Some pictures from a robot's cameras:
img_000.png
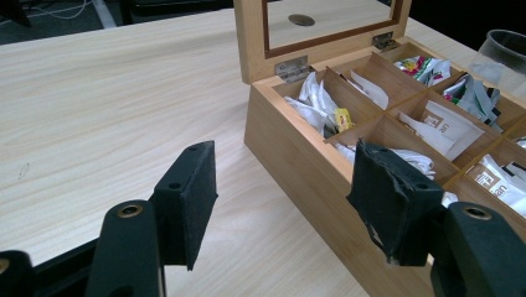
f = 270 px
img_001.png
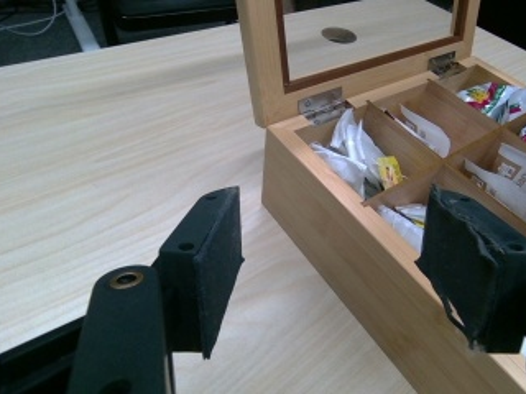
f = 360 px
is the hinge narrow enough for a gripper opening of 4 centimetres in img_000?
Yes.
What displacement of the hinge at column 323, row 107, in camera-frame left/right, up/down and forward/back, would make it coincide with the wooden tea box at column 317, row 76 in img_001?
0.4 centimetres to the left, 2.0 centimetres up and 0.5 centimetres back.
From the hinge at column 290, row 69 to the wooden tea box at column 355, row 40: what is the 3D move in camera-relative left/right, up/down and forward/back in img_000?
7.0 centimetres to the right, 4.1 centimetres up and 3.5 centimetres forward.
